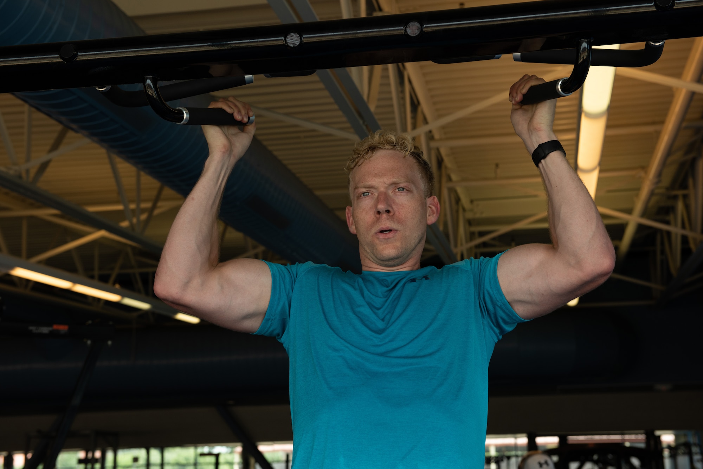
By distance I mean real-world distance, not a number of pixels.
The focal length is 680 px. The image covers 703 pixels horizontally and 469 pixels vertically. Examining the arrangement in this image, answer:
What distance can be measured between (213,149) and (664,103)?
6.35 m

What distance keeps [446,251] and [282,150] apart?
7.42ft

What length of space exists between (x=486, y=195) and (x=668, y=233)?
127 inches

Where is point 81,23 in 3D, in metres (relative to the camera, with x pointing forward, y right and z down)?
(2.94, -1.18, -0.92)

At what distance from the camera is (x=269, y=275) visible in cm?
182

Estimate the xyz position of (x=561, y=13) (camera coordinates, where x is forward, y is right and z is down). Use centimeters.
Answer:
(115, 36, -38)

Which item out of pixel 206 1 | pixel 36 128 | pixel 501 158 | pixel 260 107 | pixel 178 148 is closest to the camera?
pixel 178 148

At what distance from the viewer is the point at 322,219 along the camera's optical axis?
621 cm

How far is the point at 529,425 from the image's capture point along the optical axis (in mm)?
13406

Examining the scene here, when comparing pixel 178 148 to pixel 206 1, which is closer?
pixel 178 148

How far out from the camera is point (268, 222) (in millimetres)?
5297

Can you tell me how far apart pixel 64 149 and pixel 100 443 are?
455 inches

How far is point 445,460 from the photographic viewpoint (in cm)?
144

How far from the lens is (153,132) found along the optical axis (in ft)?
12.3

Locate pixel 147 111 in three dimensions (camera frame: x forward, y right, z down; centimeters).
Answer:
(366, -111, -66)

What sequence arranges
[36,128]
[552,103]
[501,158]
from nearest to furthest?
[552,103]
[36,128]
[501,158]

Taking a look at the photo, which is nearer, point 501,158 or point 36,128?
point 36,128

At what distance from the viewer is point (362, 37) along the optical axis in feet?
3.92

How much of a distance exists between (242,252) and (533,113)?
10836 millimetres

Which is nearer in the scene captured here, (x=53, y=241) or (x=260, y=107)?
(x=260, y=107)

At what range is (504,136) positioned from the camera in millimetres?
7062

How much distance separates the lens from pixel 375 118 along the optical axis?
15.5ft

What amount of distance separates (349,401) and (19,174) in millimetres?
5016
